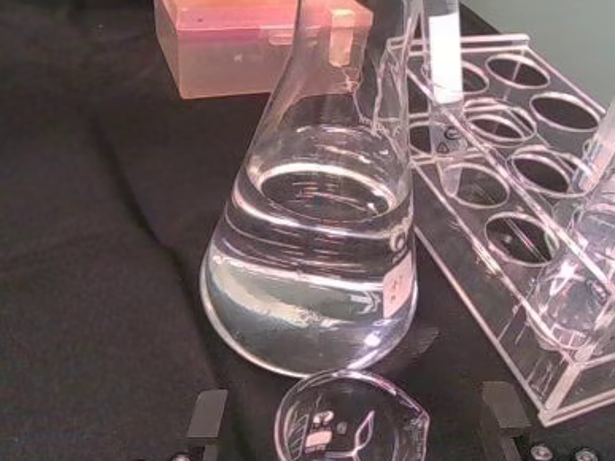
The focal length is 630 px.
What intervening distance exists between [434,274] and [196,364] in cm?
11.2

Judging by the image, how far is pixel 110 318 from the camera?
0.782ft

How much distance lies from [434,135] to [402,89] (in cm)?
10.8

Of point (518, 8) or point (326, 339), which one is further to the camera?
point (518, 8)

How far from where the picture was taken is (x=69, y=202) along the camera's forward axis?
28.1cm

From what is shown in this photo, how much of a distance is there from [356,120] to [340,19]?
1.29 inches

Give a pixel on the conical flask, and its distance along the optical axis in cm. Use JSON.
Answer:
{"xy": [313, 239], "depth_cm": 20.2}

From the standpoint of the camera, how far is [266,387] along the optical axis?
0.224 m

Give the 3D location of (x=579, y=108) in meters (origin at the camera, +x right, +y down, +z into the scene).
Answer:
(0.133, -0.059, 0.298)

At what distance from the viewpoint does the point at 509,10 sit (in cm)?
97.6

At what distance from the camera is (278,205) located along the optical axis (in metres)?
0.200

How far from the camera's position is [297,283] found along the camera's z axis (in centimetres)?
20.8

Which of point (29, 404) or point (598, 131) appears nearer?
point (29, 404)

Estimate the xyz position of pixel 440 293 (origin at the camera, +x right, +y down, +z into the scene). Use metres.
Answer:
(0.058, 0.027, 0.270)

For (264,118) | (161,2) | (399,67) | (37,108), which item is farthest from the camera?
(161,2)

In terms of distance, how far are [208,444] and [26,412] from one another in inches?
3.73

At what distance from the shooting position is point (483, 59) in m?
0.292

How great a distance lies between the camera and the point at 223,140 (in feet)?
1.082
